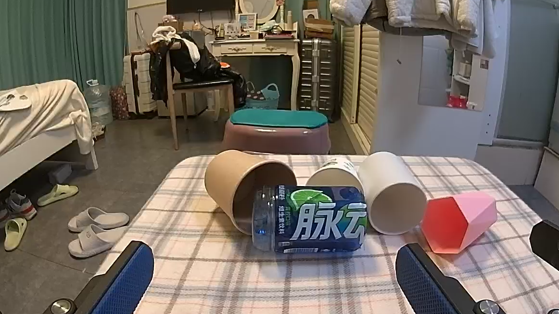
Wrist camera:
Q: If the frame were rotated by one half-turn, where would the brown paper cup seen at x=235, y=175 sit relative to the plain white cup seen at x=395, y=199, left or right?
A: right
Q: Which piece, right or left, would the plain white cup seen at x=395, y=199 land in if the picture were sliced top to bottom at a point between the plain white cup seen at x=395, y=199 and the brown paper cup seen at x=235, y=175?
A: right
